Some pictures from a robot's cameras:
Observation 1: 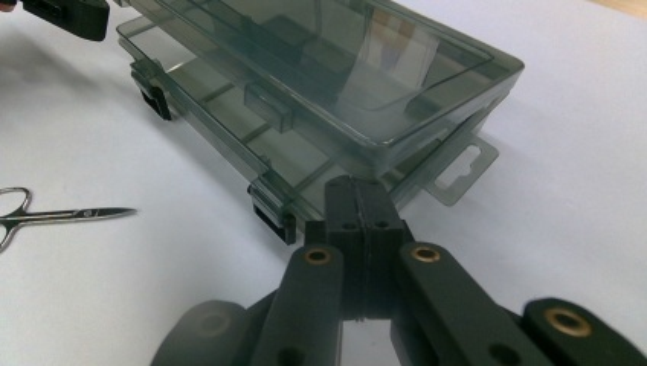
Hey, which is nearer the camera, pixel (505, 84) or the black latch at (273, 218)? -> The black latch at (273, 218).
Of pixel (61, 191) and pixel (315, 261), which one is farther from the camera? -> Pixel (61, 191).
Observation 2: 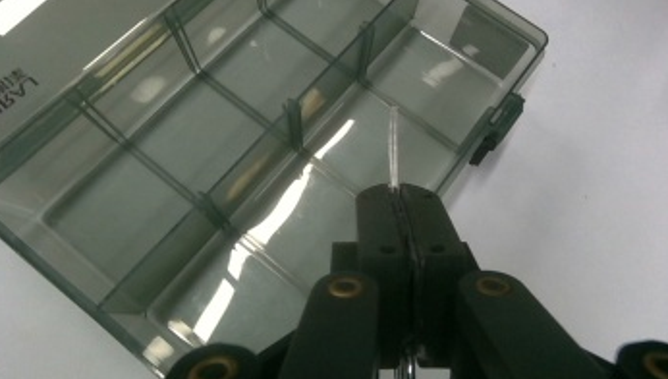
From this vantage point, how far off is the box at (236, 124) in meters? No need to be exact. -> 0.20 meters.
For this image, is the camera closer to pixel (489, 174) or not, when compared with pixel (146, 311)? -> No.
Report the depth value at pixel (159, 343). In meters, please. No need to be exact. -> 0.16 meters.
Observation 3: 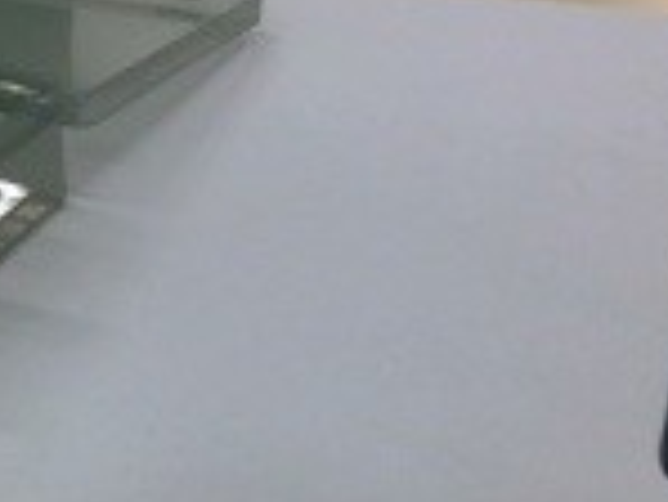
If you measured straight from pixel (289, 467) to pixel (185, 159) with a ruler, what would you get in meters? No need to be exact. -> 0.13 meters.
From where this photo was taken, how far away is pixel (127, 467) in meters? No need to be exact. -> 0.21 meters.
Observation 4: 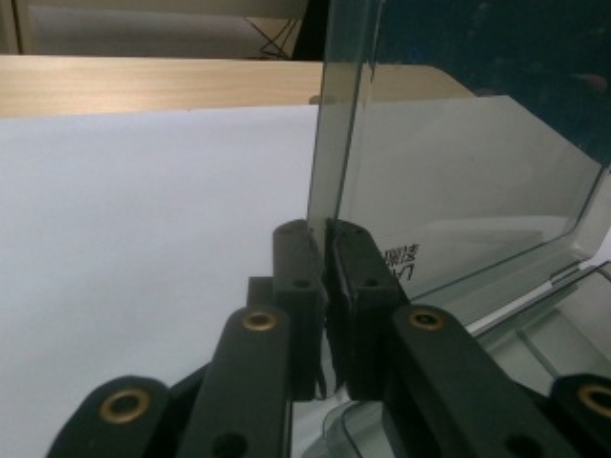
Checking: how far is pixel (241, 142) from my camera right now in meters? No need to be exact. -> 0.26 meters.
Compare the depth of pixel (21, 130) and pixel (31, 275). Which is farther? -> Pixel (21, 130).
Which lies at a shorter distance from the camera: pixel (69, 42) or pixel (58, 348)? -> Pixel (58, 348).
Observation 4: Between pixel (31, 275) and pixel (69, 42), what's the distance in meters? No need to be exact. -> 1.60 meters.
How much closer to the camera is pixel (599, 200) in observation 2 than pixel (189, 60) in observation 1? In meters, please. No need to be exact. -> 0.04 meters.
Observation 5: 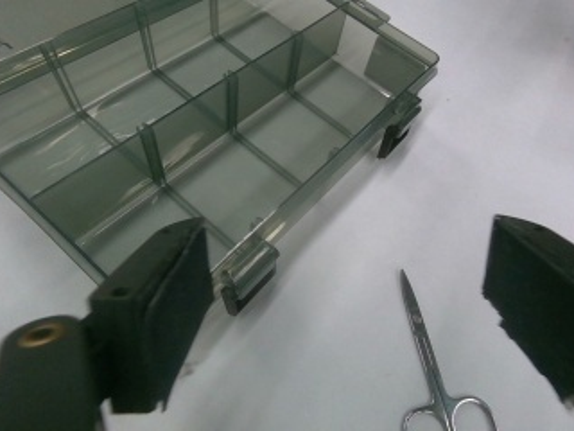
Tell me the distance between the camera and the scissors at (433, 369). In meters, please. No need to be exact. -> 0.17 meters.
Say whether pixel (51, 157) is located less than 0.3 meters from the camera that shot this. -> Yes.
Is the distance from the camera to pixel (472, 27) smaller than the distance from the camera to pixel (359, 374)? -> No.
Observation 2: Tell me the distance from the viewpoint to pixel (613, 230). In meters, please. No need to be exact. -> 0.20 meters.
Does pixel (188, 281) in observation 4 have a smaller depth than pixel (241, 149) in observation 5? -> Yes.
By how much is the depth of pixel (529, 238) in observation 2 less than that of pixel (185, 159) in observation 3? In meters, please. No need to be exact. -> 0.12 meters.
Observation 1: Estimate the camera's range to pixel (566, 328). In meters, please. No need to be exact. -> 0.05 meters.
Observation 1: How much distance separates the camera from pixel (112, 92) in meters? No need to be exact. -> 0.23 meters.
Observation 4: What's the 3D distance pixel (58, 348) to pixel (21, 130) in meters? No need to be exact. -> 0.12 meters.
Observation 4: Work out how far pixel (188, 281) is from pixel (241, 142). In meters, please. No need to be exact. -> 0.11 meters.
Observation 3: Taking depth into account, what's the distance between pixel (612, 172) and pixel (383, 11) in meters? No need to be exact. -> 0.14 meters.
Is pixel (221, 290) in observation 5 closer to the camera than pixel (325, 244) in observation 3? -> Yes.
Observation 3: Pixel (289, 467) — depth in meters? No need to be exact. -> 0.21 meters.
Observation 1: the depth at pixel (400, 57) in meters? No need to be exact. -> 0.21 meters.
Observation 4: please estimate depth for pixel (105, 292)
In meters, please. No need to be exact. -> 0.16 meters.
